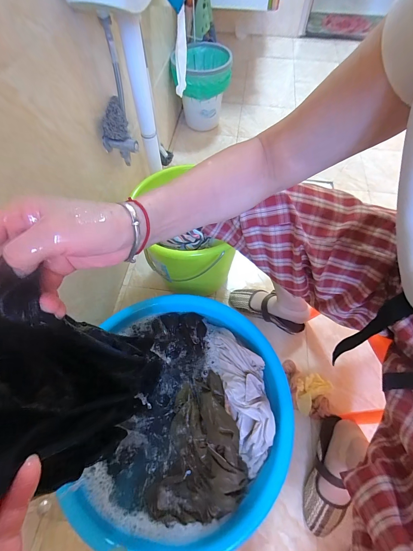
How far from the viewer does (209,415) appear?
0.492 metres

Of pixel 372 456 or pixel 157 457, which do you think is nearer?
pixel 372 456

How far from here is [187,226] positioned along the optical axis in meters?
0.281

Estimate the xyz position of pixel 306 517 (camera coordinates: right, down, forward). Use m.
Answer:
(0.224, 0.543, 0.546)

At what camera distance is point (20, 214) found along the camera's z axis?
0.184 m

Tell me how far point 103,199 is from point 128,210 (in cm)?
50.1

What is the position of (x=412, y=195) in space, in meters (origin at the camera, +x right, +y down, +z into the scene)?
(0.166, -0.064, 0.201)

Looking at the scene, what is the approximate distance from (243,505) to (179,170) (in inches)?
30.65

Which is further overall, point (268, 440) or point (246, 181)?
point (268, 440)

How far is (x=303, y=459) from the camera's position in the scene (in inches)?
23.70

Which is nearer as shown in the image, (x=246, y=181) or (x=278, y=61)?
(x=246, y=181)

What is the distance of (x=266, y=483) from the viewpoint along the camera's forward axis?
47.0 centimetres

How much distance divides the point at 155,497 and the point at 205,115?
1403mm

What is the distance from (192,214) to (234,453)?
443 millimetres

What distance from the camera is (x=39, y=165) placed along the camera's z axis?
1.441 ft

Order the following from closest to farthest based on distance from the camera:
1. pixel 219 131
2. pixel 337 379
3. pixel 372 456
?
1. pixel 372 456
2. pixel 337 379
3. pixel 219 131

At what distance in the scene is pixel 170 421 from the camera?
0.538m

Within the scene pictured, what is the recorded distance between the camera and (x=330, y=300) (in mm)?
503

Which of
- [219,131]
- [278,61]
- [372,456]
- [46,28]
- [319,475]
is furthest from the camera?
[278,61]

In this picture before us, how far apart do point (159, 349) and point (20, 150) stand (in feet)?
1.534

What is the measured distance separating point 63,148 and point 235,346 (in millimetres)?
550

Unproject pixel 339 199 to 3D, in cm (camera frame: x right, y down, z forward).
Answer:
(23.3, -13.3, 43.8)

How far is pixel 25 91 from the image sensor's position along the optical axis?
0.394 metres
